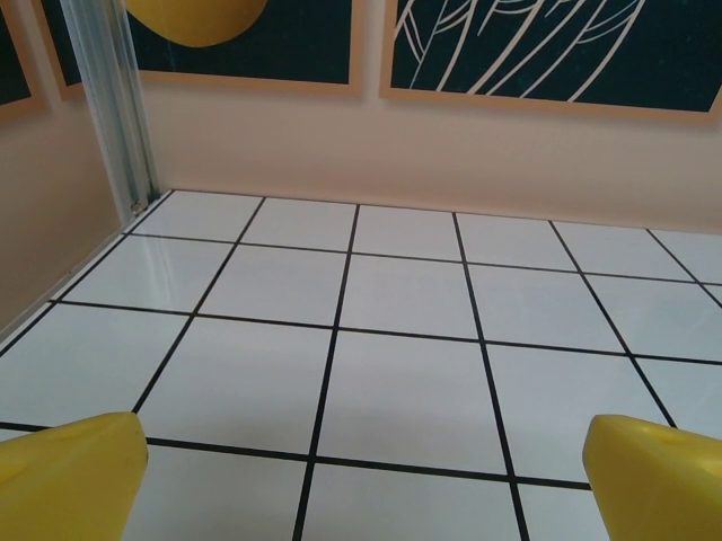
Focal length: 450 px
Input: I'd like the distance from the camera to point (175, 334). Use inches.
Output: 11.6
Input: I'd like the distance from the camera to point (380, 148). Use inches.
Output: 18.7
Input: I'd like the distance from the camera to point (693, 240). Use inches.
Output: 17.5
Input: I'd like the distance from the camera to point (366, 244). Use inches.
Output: 15.9
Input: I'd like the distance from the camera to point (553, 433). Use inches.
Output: 9.5
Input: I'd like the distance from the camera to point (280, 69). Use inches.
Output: 17.4
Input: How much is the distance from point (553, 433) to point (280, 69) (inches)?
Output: 15.7
